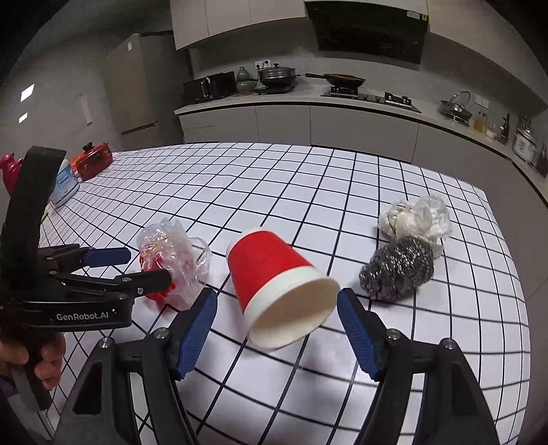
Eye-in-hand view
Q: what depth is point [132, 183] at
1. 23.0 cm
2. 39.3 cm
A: 2. 39.3 cm
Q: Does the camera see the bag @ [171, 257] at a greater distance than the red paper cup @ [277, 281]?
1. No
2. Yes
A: 2. Yes
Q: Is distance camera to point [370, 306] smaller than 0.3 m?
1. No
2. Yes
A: 2. Yes
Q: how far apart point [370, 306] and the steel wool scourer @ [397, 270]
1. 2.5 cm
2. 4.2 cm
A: 2. 4.2 cm
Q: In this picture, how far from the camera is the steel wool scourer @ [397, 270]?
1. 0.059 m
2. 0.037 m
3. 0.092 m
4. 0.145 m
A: 4. 0.145 m
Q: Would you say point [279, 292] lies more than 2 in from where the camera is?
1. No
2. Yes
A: 2. Yes
